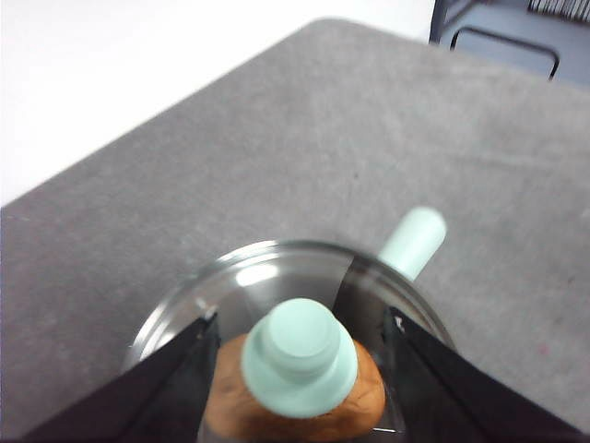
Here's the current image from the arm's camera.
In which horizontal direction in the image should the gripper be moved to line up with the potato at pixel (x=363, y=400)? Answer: right
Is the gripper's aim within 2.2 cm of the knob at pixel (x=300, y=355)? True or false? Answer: false
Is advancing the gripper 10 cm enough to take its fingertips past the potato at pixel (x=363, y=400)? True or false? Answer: true
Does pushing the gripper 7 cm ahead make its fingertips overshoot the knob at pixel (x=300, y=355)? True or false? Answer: true
